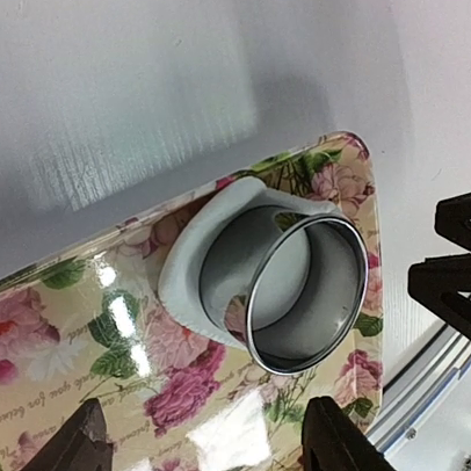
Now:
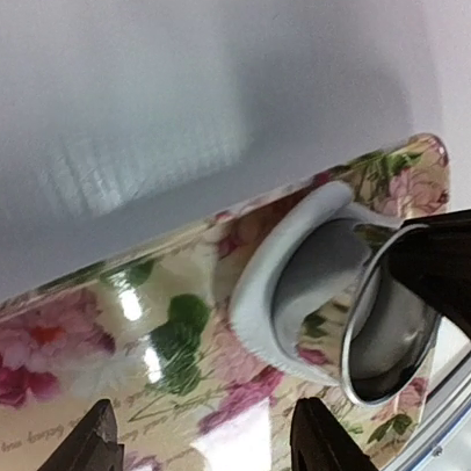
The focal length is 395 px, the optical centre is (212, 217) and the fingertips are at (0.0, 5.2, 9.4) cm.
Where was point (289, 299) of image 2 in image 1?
[214, 284]
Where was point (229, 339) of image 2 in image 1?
[161, 327]
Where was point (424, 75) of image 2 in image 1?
[344, 77]
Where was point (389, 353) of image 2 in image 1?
[324, 332]
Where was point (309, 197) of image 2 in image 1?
[217, 200]
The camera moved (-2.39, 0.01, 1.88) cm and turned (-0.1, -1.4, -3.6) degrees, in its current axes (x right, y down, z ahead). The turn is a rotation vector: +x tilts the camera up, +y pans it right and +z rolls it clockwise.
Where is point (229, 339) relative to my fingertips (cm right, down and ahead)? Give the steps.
Match in image 1: (161, 327)
Lens distortion: small
Corrected for the turn = (161, 327) rotated by (0.1, 1.4, 3.6) degrees = (164, 323)
Shift in x = 164 - 229 = -65 px
Pixels from centre = 164 - 212 = -48 px
Depth = (focal length · move right - pixels from centre · move ahead) / shift = (395 · (-2.39) - (-48) · 1.88) / (-65) = (-944.05 - (-90.24)) / (-65) = -853.81 / (-65) = 13.1 cm
Right of the camera ≈ 0.6 cm
Down from the camera ≈ 4.2 cm
Offset = (right, down, depth) - fingertips = (0.6, 4.2, 13.1) - (0.0, 5.2, 9.4) = (0.6, -1.0, 3.7) cm
Would the fingertips close on that exact spot? no
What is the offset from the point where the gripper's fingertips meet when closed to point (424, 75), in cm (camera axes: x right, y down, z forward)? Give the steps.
Match in image 1: (344, 77)
Lens distortion: too large to triangulate
Estimated depth ≈ 15.0 cm
Right of the camera ≈ 9.4 cm
Down from the camera ≈ -6.2 cm
Offset = (right, down, depth) - fingertips = (9.4, -6.2, 15.0) - (0.0, 5.2, 9.4) = (9.4, -11.4, 5.6) cm
Would the fingertips close on that exact spot? no
